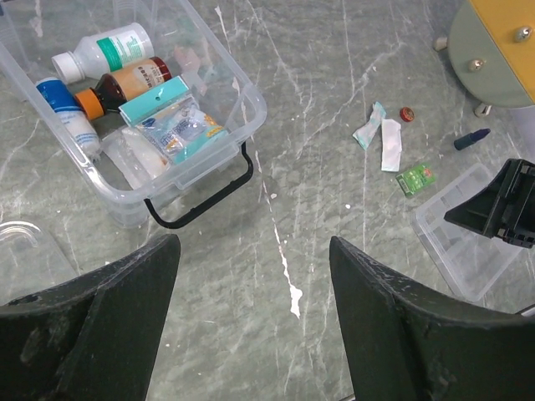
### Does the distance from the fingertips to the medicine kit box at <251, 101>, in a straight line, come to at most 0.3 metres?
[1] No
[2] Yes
2

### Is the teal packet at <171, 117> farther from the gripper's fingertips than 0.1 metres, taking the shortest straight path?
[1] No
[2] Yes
2

